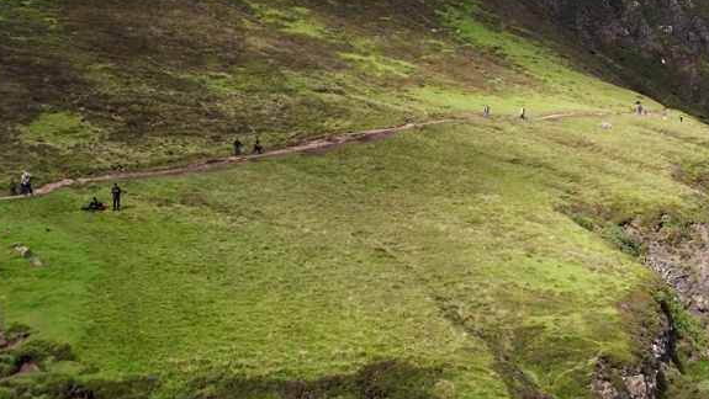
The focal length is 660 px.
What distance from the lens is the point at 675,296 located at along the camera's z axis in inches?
1948

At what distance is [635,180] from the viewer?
212 feet

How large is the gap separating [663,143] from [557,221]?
30282 millimetres

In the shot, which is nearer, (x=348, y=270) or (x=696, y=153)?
(x=348, y=270)

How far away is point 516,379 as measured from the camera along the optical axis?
3531 cm

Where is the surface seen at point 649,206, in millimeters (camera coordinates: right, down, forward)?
(26954, 521, 58865)

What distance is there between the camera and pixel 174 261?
4215 centimetres

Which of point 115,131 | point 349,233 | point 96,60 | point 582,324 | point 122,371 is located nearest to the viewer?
point 122,371

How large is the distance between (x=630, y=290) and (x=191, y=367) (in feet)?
96.1

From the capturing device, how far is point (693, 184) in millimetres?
65646

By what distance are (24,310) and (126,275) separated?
568 cm

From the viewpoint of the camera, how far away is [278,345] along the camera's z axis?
35.0 metres

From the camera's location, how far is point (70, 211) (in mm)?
47414

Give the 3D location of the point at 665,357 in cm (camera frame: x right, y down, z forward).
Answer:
(2038, 1021, 4307)

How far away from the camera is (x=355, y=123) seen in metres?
74.4

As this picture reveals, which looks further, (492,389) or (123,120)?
(123,120)

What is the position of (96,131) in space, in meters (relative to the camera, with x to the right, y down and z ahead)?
(-23.38, -6.54, 62.62)

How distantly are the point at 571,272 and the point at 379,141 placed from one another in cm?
2874

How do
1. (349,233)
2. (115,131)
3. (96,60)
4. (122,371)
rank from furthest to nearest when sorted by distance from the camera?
1. (96,60)
2. (115,131)
3. (349,233)
4. (122,371)

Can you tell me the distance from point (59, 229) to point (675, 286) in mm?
46094

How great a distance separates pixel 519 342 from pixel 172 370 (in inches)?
745

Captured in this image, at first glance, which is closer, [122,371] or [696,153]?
[122,371]

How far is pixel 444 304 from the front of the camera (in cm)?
4109
